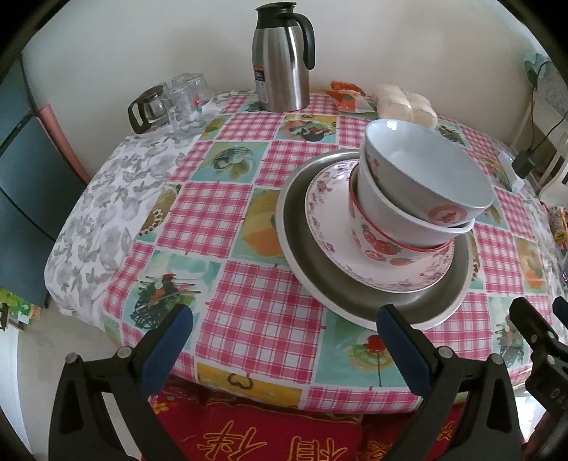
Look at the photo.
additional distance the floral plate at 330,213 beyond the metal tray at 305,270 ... 2 inches
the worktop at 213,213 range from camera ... 12 inches
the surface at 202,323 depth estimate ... 9 inches
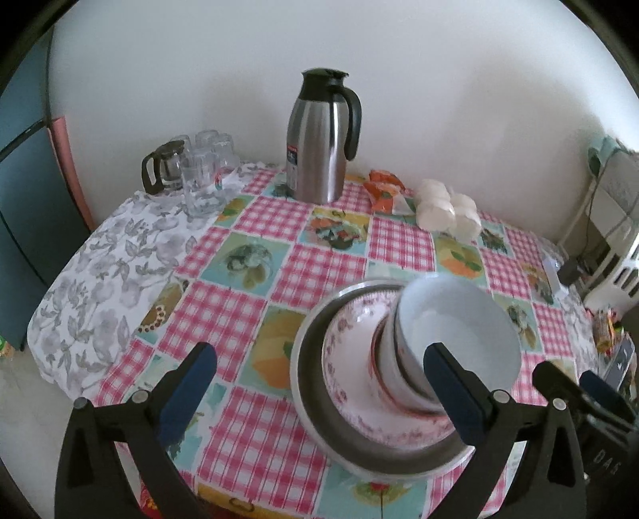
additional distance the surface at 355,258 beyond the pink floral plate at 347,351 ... 6 inches
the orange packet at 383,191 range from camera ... 18 inches
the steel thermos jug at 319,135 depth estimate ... 16 inches
